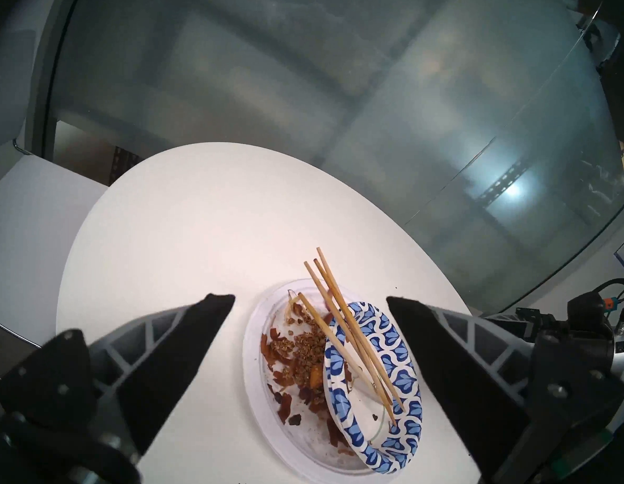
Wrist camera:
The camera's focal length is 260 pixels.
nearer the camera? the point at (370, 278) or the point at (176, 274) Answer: The point at (176, 274) is nearer.
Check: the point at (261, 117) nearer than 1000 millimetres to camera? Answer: yep
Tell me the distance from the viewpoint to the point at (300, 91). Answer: The depth is 733 millimetres.
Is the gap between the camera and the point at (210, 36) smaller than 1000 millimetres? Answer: yep
